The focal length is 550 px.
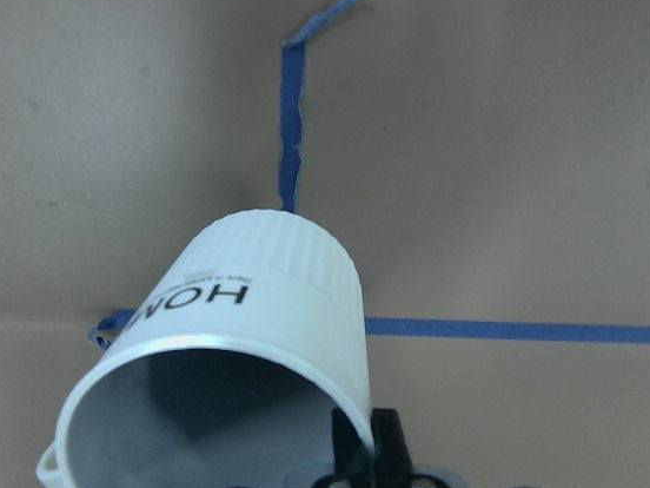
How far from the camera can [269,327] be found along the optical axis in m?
0.128

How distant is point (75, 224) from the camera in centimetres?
25.1

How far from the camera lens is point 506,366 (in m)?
0.280

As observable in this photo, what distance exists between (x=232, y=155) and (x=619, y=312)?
0.201 meters

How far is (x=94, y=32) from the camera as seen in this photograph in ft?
0.724

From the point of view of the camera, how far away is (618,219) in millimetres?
251

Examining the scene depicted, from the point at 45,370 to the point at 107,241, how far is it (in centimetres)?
8.4

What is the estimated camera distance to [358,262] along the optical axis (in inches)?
10.16

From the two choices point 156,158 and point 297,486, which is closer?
point 297,486

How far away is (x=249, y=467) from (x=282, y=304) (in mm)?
73

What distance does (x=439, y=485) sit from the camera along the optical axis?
0.375ft

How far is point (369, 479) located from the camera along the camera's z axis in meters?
0.132

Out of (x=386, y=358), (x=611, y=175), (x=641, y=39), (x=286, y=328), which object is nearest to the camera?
(x=286, y=328)

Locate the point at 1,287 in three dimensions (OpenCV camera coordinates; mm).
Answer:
(-156, 21, 262)

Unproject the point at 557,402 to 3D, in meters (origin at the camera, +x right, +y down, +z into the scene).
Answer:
(0.123, 0.084, 0.288)

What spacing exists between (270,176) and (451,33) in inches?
3.76

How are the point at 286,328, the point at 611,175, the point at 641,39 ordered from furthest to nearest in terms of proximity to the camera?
the point at 611,175 > the point at 641,39 > the point at 286,328

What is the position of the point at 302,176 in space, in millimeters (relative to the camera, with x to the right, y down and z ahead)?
(-10, -30, 242)

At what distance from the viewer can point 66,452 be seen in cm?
13.1

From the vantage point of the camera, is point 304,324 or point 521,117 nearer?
point 304,324

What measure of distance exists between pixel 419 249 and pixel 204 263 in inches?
5.00

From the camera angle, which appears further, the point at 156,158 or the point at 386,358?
the point at 386,358

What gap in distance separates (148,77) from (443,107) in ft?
0.406
